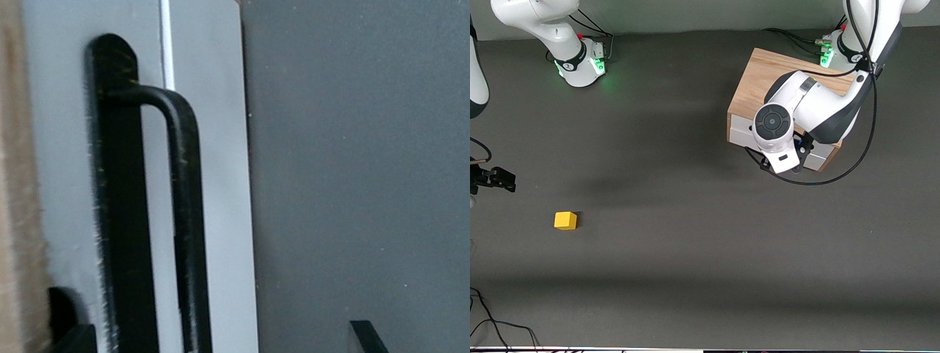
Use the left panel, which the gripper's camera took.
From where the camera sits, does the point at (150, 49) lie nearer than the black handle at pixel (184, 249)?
No.
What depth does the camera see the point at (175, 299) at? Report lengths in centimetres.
Around 20.0 cm.
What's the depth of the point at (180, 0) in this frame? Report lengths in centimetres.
The point at (180, 0) sits about 22.1 cm away.
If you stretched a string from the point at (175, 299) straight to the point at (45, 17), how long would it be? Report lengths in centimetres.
It comes to 12.8 cm.
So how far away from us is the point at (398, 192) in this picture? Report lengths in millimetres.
Roughly 288 mm from the viewpoint.
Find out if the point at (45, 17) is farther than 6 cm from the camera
Yes.
